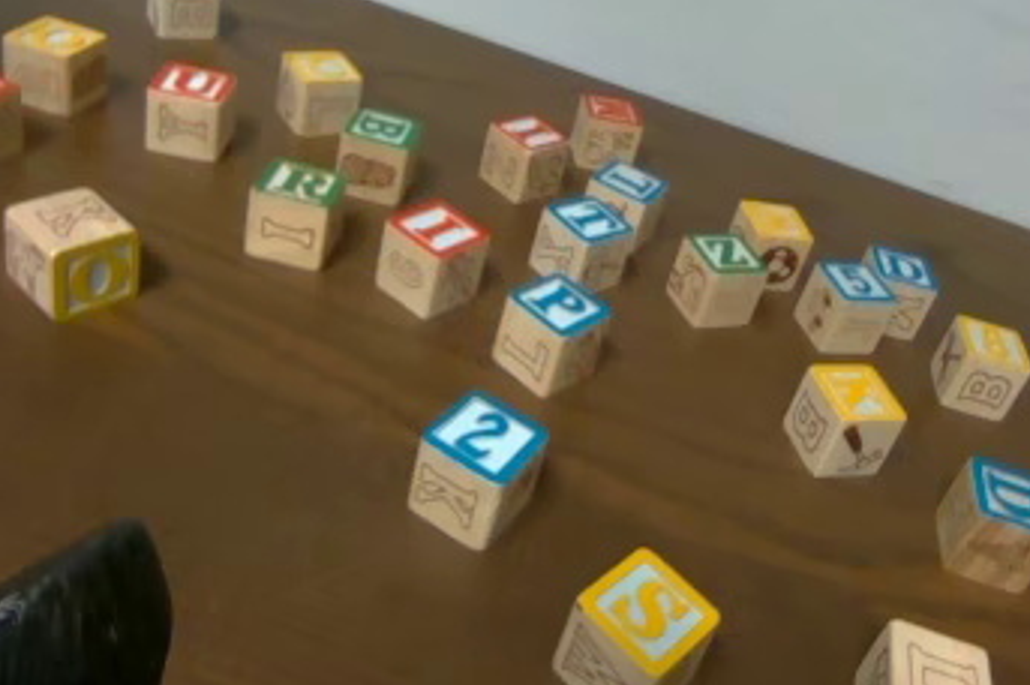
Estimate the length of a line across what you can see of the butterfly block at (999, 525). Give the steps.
True size ≈ 4.1 cm
Edges: (981, 582), (1018, 471)
Apparent size = √((1018 − 981)² + (582 − 471)²) = 117 px
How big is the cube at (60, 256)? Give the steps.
True size ≈ 4.4 cm
Edges: (7, 271), (137, 236)
Apparent size = √((137 − 7)² + (271 − 236)²) = 135 px
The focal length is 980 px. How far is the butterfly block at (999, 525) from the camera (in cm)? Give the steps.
Distance = focal length × true size / apparent size = 980 × 4.1 / 117 = 34.3 cm
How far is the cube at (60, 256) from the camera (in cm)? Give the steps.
Distance = focal length × true size / apparent size = 980 × 4.4 / 135 = 31.9 cm
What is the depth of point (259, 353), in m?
0.34
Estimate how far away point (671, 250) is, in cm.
47.4
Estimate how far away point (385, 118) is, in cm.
43.6
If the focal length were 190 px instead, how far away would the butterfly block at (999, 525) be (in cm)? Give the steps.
Distance = focal length × true size / apparent size = 190 × 4.1 / 117 = 6.7 cm
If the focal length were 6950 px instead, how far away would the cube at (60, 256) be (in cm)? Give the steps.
Distance = focal length × true size / apparent size = 6950 × 4.4 / 135 = 226.5 cm
